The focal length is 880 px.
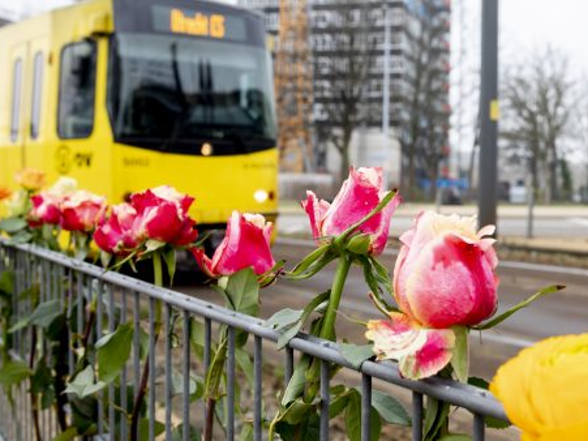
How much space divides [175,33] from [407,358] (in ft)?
30.7

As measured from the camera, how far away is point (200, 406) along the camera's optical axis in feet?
5.19

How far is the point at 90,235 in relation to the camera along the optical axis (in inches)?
85.9

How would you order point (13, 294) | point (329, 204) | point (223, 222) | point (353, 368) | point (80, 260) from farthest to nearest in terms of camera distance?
point (223, 222) > point (13, 294) > point (80, 260) > point (329, 204) > point (353, 368)

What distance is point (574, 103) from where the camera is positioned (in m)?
47.7

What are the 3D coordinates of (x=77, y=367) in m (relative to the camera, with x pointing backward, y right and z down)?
(-1.89, -0.46, 0.31)

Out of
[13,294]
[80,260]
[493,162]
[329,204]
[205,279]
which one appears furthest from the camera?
[493,162]

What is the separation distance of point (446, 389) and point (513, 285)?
10.1 m

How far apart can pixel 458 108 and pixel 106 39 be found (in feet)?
120

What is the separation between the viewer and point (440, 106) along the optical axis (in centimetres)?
4932

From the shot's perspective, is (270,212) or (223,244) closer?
(223,244)

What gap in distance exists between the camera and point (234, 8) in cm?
1030

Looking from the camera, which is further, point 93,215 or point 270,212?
point 270,212

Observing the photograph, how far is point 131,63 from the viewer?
9.59 meters

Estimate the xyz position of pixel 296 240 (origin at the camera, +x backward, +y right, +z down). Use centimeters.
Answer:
(-1755, 5, 40)

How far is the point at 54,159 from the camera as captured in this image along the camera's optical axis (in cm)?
1027

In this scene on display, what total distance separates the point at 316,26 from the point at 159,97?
36.7 m

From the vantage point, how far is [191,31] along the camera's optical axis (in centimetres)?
984

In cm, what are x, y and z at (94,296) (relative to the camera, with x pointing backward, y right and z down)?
(-188, -43, 16)

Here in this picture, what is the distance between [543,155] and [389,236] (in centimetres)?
5025

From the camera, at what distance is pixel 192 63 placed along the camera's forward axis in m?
9.87

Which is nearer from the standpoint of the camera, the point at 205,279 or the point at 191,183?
the point at 205,279

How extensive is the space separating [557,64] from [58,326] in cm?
4722
